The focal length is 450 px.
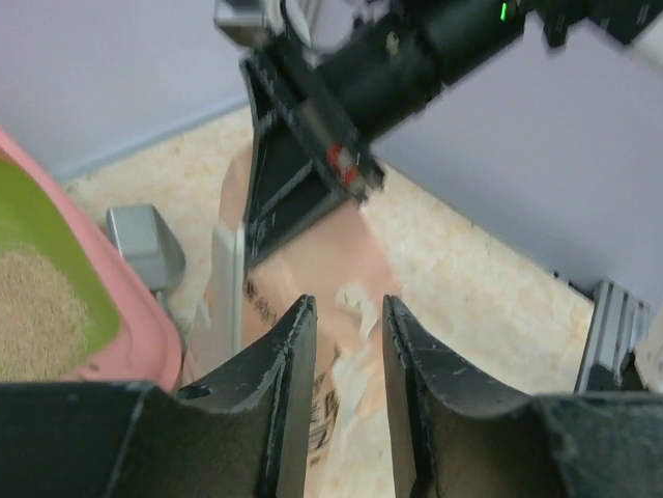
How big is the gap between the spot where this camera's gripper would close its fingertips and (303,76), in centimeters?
13.7

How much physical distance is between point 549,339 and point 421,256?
0.753 feet

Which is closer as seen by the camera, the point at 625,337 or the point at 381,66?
the point at 381,66

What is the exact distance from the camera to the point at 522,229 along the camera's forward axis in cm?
84.0

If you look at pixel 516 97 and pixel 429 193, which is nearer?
pixel 516 97

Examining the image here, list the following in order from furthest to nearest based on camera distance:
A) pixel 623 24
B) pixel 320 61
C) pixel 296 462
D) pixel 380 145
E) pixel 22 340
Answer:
pixel 380 145, pixel 22 340, pixel 320 61, pixel 623 24, pixel 296 462

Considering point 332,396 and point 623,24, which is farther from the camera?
point 332,396

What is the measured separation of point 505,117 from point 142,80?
57.4cm

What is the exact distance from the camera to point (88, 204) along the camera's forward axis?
0.582 meters

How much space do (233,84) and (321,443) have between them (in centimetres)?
69.7

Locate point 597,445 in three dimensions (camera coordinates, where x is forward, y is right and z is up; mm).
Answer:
(30, 19, -14)

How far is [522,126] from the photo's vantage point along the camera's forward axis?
2.434 feet

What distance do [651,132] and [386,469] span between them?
610 mm

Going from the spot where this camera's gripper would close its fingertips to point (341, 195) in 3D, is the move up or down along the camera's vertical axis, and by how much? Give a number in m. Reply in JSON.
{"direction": "up", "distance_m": 0.047}

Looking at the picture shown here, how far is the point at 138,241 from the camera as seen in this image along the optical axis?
54.6 centimetres

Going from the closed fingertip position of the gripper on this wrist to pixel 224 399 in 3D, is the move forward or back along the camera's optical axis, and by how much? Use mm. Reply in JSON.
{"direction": "back", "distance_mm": 79}

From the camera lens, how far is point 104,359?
0.376 metres

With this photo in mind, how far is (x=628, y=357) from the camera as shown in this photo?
507 mm

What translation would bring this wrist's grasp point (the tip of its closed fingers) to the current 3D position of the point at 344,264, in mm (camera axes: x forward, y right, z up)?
(106, 2, 11)

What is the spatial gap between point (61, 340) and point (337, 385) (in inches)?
13.16

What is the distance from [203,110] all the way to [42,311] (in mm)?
441

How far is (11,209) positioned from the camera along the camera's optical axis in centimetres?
51.8

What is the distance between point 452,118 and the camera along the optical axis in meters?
0.804

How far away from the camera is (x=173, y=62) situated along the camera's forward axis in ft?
2.183

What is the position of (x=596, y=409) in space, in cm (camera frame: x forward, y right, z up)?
(3.2, 2.0, -1.2)

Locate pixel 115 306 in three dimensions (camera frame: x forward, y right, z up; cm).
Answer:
(38.6, -18.3, -4.9)

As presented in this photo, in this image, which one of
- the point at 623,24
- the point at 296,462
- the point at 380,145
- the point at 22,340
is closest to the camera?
the point at 296,462
